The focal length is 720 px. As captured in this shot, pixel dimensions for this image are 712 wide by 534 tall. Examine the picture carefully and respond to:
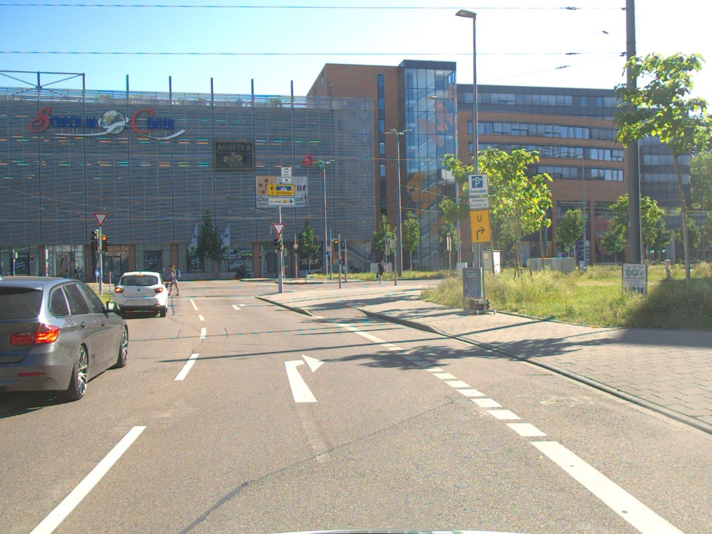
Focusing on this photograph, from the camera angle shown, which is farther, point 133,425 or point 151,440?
point 133,425

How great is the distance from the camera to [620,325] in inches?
607

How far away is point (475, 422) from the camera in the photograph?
7.06 m

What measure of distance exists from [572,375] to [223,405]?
4.86 metres

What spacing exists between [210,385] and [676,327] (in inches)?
393

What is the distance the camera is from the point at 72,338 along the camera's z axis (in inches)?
310

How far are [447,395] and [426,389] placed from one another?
1.21 feet

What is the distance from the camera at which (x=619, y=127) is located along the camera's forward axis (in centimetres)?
1657

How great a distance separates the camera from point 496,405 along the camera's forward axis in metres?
7.87

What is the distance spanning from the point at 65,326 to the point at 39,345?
0.59 m

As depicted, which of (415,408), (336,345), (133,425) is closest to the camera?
(133,425)

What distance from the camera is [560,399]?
8.11 metres

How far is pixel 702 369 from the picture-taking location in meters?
9.39

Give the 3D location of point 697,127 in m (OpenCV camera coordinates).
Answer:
(7.95, -3.10, 16.58)

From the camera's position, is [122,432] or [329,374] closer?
[122,432]

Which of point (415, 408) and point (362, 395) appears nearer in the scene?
point (415, 408)

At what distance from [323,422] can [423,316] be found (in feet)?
45.6

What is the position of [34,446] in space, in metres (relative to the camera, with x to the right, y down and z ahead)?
(-2.76, 1.47, 6.23)

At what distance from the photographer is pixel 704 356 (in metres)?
10.5

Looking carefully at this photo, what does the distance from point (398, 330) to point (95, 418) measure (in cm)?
1092

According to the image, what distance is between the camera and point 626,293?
1896cm

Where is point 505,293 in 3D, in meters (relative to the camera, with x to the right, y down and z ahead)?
(4.86, 0.81, 23.24)

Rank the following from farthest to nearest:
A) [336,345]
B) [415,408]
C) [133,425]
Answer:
[336,345] → [415,408] → [133,425]
